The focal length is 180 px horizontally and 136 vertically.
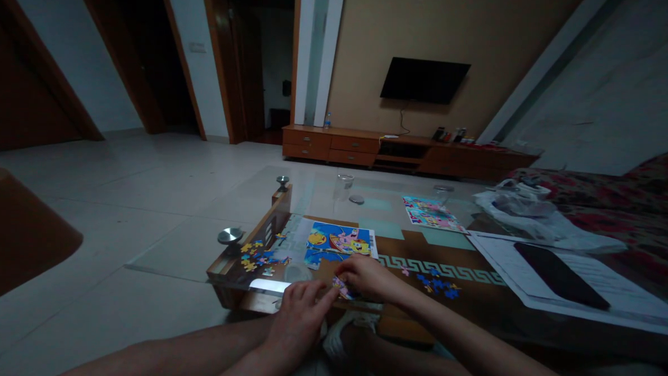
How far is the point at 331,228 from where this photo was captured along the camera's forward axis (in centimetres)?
46.7

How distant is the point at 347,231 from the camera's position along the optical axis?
470 mm

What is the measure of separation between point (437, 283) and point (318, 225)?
28.8 cm

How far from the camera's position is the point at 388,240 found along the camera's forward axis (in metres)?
0.755

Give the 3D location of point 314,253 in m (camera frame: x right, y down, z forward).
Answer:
(-0.045, 0.189, 0.390)

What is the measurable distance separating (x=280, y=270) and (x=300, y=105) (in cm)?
189.9

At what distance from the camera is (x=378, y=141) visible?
5.404 ft

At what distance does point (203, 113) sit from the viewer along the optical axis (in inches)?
80.55

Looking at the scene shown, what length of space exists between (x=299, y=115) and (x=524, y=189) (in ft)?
6.046

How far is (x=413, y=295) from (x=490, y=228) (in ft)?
1.987

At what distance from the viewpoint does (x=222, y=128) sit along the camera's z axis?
2138mm

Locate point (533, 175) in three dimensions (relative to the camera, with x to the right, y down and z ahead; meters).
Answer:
(1.042, -0.087, 0.991)

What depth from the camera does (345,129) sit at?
6.185 feet

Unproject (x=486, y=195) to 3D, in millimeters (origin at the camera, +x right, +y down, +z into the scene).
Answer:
(589, 36, 728)

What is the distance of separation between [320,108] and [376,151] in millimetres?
833

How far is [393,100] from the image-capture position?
1.755 m

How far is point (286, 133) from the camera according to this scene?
163.2 cm
